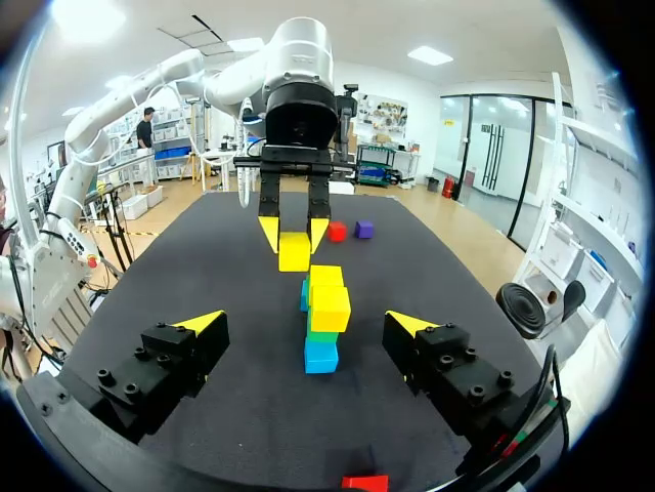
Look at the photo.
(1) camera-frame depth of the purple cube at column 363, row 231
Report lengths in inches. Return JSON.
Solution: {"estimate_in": 17.9}
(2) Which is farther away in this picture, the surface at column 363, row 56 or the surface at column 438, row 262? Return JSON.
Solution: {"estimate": "surface at column 363, row 56"}
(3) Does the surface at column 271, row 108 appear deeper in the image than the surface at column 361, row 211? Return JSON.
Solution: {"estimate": false}
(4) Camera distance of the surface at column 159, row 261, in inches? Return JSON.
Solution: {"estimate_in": 12.9}
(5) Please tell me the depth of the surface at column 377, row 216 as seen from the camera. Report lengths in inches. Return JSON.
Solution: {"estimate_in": 22.7}
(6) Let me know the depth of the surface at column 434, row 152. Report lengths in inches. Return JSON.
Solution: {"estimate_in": 168.6}
